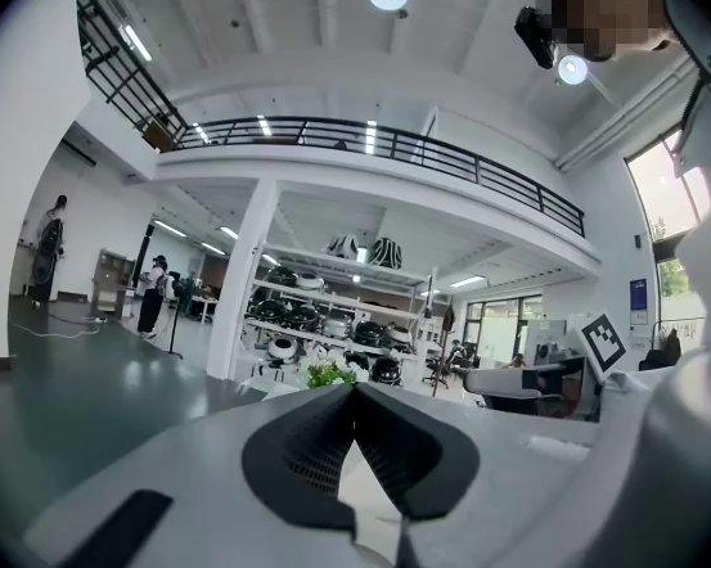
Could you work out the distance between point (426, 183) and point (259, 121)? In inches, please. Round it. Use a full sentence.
The actual distance between point (426, 183) and point (259, 121) is close to 111 in.
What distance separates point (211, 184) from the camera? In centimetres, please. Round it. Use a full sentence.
The range from the camera to point (211, 184) is 222 cm.
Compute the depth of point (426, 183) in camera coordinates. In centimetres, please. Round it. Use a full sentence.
Point (426, 183) is at a depth of 200 cm.
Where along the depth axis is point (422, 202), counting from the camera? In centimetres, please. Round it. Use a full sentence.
Point (422, 202) has a depth from the camera of 201 cm.
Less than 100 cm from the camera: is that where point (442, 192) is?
no
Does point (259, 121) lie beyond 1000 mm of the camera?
yes
